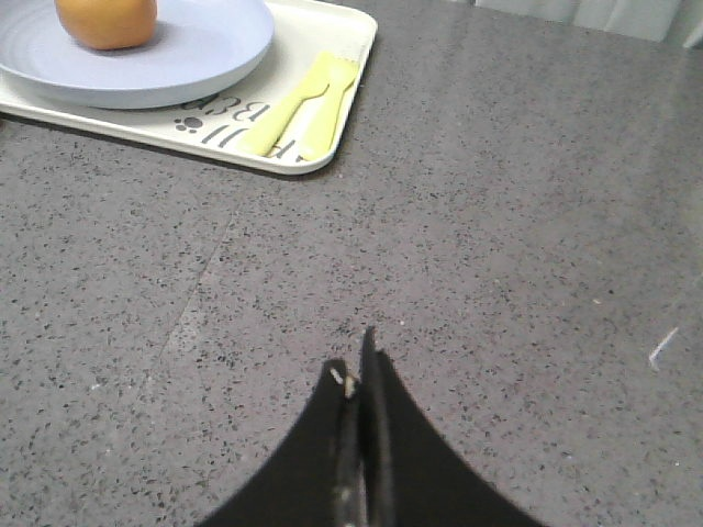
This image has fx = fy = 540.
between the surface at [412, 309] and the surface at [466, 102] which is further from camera The surface at [466, 102]
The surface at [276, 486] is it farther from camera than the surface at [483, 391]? No
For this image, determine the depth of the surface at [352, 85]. 447 millimetres
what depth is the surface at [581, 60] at 548 millimetres
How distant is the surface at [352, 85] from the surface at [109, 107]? 186 millimetres
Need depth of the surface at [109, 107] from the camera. 371 millimetres
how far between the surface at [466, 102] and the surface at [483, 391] 277 millimetres
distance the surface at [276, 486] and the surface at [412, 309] 232 millimetres
